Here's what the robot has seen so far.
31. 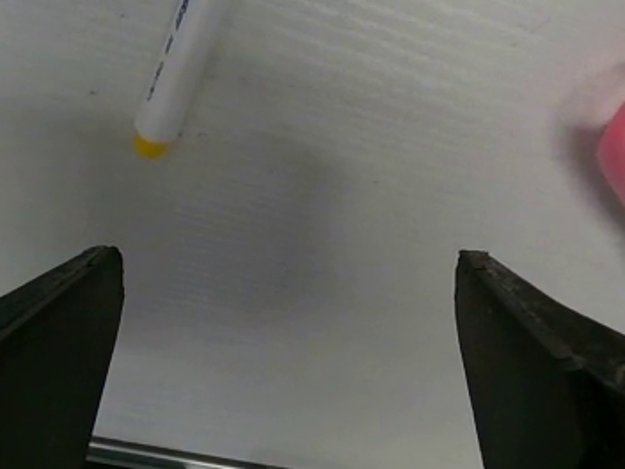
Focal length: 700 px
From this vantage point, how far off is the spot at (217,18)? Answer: 19.2 cm
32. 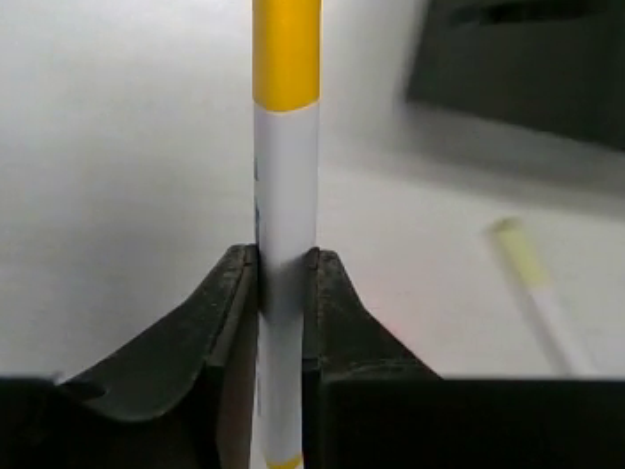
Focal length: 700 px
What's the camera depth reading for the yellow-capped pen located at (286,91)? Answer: 12.2 cm
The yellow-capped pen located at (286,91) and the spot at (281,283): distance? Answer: 3.9 cm
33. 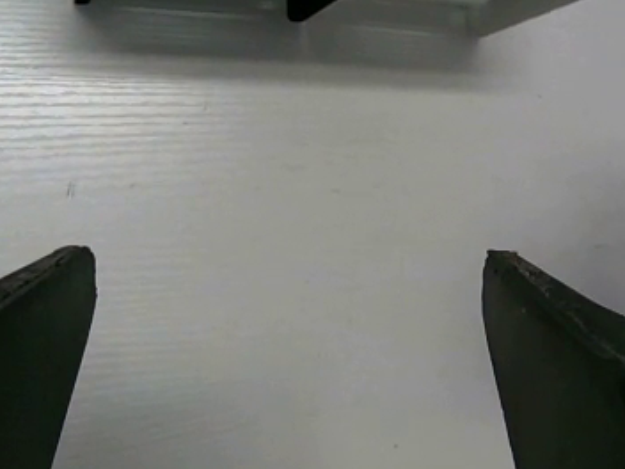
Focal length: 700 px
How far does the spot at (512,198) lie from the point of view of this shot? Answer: 39.2 cm
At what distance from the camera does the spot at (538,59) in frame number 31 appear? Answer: 20.3 cm
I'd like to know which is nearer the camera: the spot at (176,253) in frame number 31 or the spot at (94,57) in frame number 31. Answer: the spot at (94,57) in frame number 31
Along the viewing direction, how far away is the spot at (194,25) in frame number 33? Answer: 31.3 cm
